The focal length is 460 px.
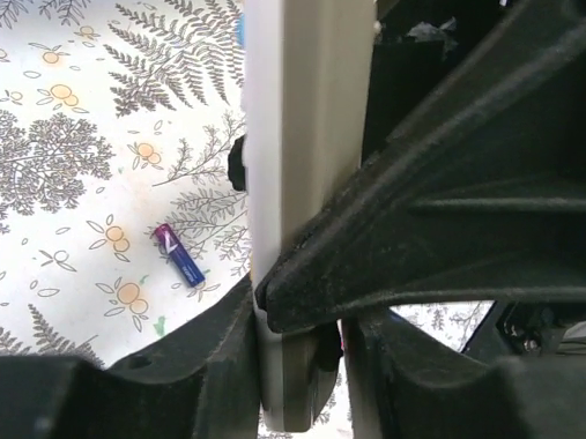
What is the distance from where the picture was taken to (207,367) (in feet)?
0.238

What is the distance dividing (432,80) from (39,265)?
0.221m

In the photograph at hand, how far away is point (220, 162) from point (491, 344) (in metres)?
0.293

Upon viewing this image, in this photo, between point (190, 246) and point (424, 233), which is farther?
point (190, 246)

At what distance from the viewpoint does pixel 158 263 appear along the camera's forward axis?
0.918 feet

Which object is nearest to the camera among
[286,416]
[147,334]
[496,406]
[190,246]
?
[496,406]

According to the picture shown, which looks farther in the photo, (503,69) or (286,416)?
(286,416)

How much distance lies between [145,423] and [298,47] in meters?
0.055

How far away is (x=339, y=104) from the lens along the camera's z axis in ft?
0.260

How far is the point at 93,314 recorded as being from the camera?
25.2 cm

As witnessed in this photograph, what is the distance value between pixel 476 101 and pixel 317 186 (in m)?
0.032

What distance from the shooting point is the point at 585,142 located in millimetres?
88

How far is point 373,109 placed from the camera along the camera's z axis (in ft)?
0.440

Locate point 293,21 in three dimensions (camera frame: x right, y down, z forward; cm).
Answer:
(0.0, -2.9, 6.7)

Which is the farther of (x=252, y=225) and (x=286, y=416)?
(x=286, y=416)

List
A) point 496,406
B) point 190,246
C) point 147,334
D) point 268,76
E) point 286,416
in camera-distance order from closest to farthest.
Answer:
point 496,406 → point 268,76 → point 286,416 → point 147,334 → point 190,246

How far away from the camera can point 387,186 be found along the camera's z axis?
84 mm

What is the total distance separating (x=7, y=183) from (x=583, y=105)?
27.1cm

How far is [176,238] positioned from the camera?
281mm

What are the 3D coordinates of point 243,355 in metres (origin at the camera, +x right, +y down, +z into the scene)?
(-0.011, 0.029, 0.096)

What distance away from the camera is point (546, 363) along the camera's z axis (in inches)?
1.30

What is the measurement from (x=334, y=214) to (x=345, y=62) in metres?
0.028

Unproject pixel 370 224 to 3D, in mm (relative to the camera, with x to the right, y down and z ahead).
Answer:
(15, 1, 88)
